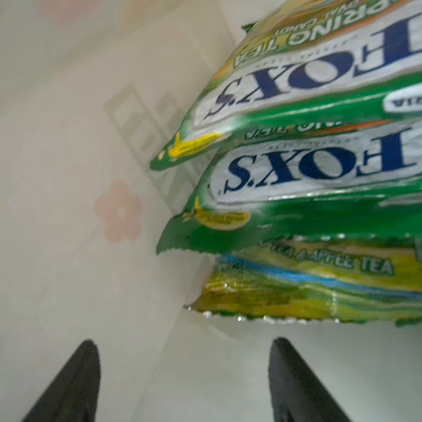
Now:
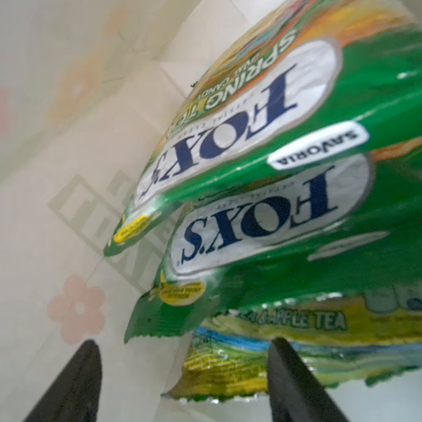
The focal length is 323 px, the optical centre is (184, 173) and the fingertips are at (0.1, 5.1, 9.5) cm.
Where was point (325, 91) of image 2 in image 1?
out of view
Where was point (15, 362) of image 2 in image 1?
[64, 245]
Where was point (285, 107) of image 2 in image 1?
[411, 51]
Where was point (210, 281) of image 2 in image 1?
[255, 213]
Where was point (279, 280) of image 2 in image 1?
[339, 220]
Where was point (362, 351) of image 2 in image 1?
[401, 296]
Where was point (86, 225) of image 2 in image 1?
[134, 136]
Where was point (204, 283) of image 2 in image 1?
[248, 214]
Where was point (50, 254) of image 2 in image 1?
[100, 153]
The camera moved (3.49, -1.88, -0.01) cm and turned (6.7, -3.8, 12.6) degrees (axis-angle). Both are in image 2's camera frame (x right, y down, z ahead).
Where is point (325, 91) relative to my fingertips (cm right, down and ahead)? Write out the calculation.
Match in image 1: out of view, so can't triangulate
Estimated depth ≈ 8.8 cm
Right of the camera = (x − centre x) × depth / focal length = (325 − 184) × 8.8 / 323 = 3.8 cm
Down from the camera = (y − centre y) × depth / focal length = (91 − 173) × 8.8 / 323 = -2.2 cm
Offset = (right, down, depth) − fingertips = (3.8, -2.2, 8.8) − (0.1, 5.1, 9.5) = (3.7, -7.3, -0.7) cm
If I closed now, would that point be between the fingertips? no
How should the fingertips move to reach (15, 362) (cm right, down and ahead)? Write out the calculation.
Match in image 1: (64, 245)
Lens distortion: small
With the camera's turn undone = (64, 245) rotated by (-6.7, 3.8, -12.6) degrees = (107, 307)
Parallax in x = 107 − 15 = 92 px
Pixels from centre = 107 − 184 = -77 px
Depth = (focal length × move right − pixels from centre × move ahead) / parallax = (323 × 3.49 − (-77) × (-0.01)) / 92 = (1127.27 − 0.77) / 92 = 1126.5 / 92 = 12.2 cm
Right of the camera ≈ -6.3 cm
Down from the camera ≈ 6.6 cm
Offset = (right, down, depth) − fingertips = (-6.3, 6.6, 12.2) − (0.1, 5.1, 9.5) = (-6.4, 1.5, 2.7) cm
If I closed now, would that point be between the fingertips? no
